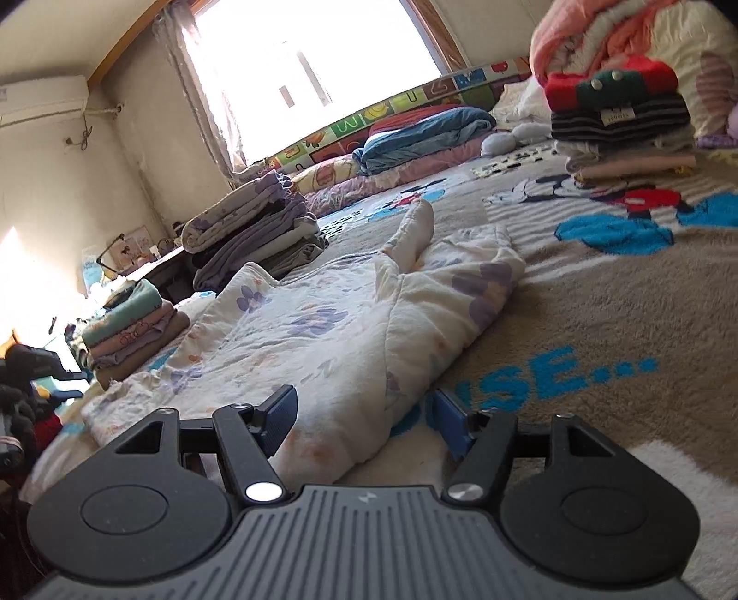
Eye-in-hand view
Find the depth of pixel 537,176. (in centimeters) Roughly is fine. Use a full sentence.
The camera's distance to pixel 537,176 comes out to 48 centimetres.
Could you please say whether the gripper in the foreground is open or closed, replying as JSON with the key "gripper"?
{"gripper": "open"}
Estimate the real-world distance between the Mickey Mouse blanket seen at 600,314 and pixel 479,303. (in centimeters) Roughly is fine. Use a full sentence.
Going straight from the Mickey Mouse blanket seen at 600,314 to pixel 479,303 covers 7 centimetres.
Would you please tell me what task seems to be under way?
Clothes seem to be being folded and stacked on a bed.
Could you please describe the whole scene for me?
A white garment with a purple floral pattern lies spread out on a bed covered by a cartoon-print blanket. Stacks of folded clothes sit to the left and right, with more bedding piled towards the back. A bright window is above the bed, and the dark gripper is in the foreground.
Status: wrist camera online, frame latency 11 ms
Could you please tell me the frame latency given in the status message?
11 ms
